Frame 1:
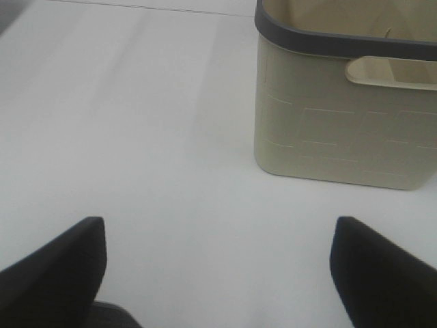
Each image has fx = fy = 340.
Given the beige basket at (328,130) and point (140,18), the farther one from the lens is point (140,18).
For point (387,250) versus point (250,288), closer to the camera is point (387,250).
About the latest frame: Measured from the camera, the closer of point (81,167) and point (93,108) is point (81,167).
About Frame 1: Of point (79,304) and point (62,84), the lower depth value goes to point (79,304).
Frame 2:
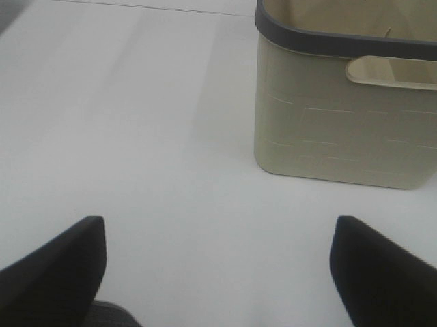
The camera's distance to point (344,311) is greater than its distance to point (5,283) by 0.256 meters.
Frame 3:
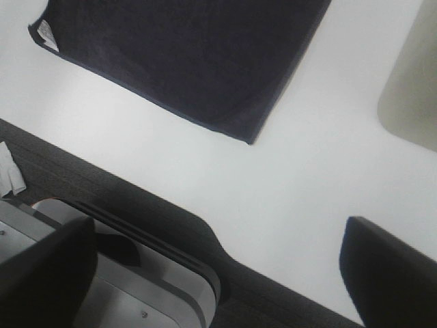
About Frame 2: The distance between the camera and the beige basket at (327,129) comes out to 0.349 meters.
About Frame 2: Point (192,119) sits 0.494 meters from the camera.
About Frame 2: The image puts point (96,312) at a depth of 0.326 meters.
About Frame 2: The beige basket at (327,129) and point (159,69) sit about 0.323 meters from each other.
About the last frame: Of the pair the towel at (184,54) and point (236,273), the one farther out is point (236,273).
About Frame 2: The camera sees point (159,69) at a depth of 0.568 meters.
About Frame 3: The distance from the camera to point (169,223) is 1.157 meters.
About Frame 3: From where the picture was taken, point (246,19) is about 0.412 meters away.
